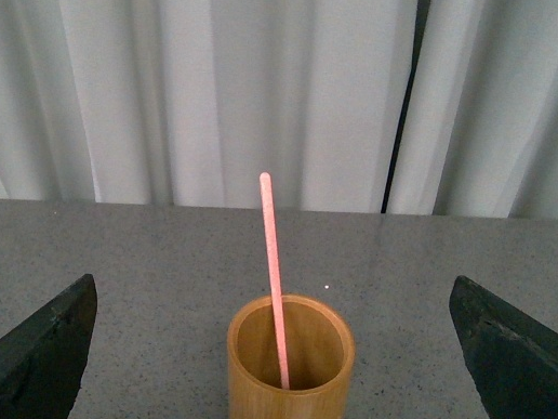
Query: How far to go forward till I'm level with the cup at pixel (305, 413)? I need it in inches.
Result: About 3.0 in, forward only.
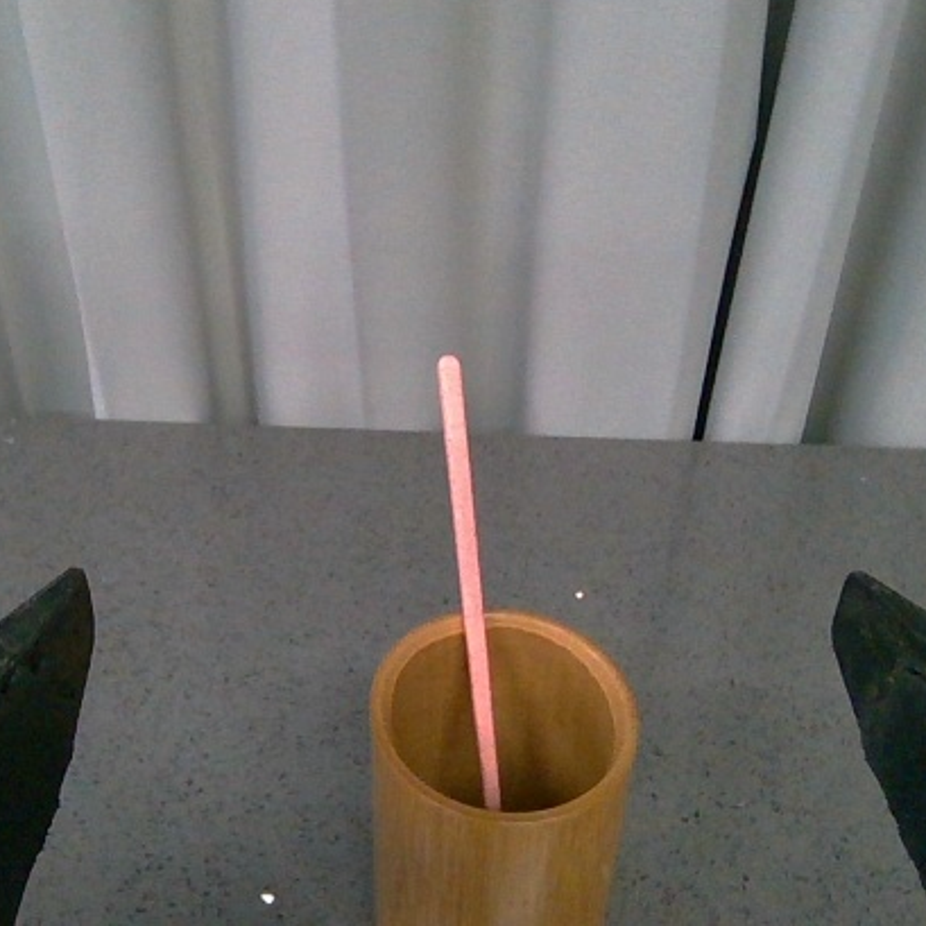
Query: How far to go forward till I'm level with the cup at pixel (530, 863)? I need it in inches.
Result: About 3.0 in, forward only.
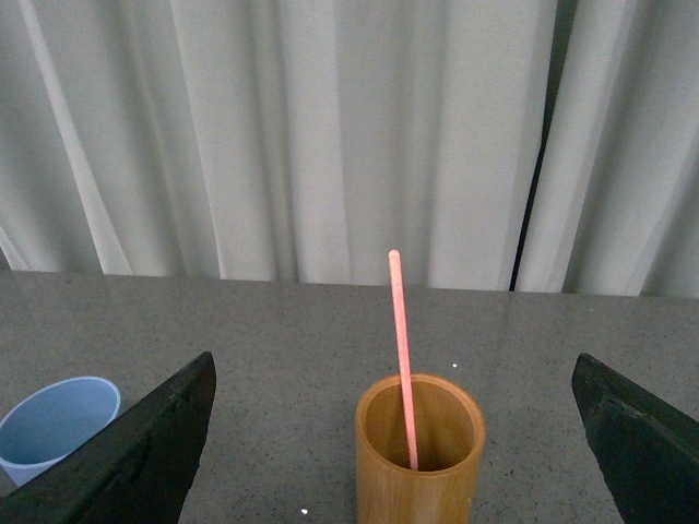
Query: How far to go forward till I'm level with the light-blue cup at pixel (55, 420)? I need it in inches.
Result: About 6.3 in, forward only.
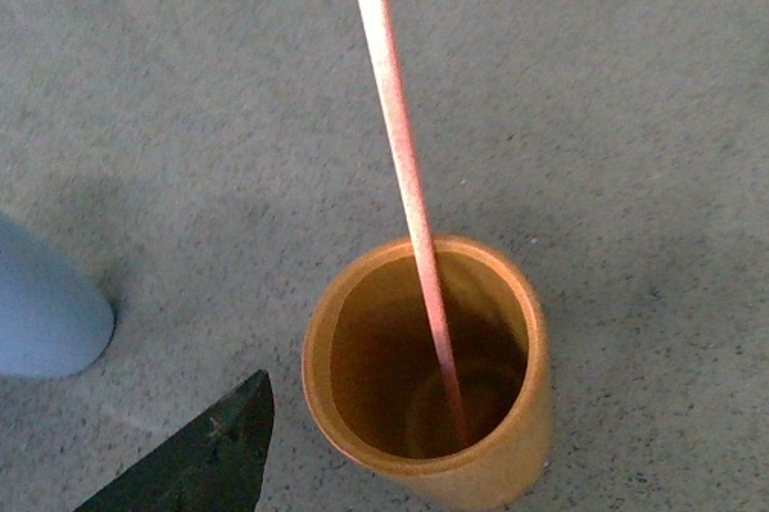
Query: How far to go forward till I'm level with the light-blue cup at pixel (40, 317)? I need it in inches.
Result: About 6.8 in, forward only.
